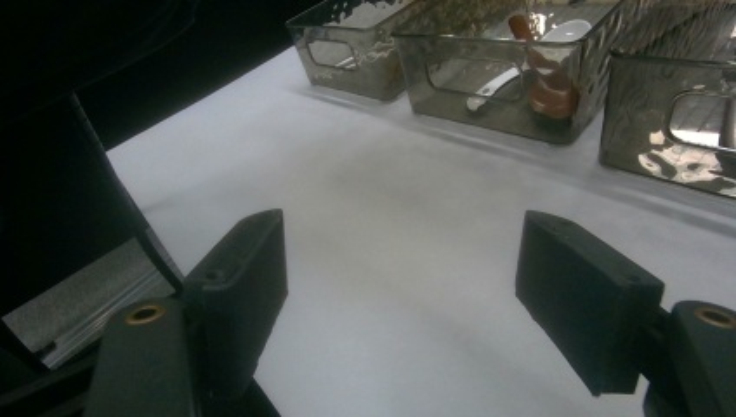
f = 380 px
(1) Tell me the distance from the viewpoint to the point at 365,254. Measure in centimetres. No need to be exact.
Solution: Around 25 centimetres.
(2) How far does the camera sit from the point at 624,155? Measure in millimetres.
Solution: Around 232 millimetres.
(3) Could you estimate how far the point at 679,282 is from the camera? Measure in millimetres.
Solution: Around 181 millimetres.
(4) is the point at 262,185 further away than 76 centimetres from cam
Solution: No.
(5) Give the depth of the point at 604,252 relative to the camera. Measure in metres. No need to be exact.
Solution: Around 0.08 metres.
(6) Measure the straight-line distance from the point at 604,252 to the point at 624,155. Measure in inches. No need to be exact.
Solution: Around 8 inches.
